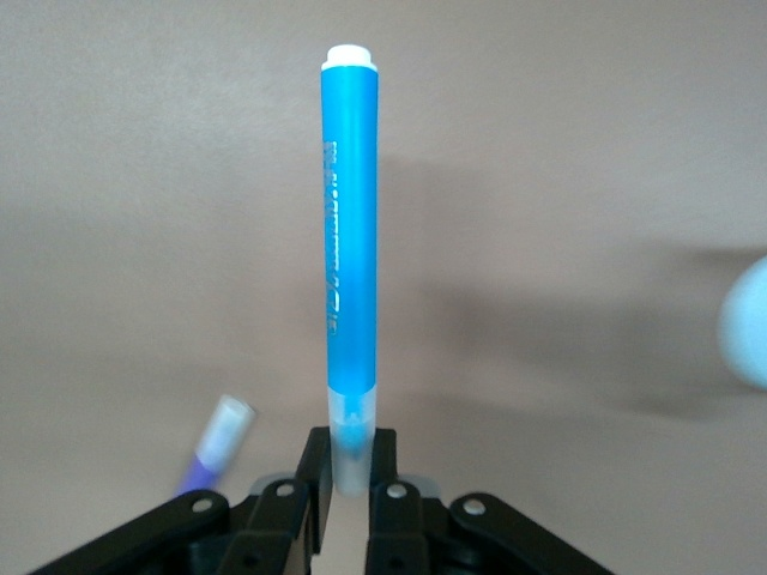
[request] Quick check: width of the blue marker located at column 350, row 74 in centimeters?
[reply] 1.4
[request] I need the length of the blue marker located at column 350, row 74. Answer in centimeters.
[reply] 13.1
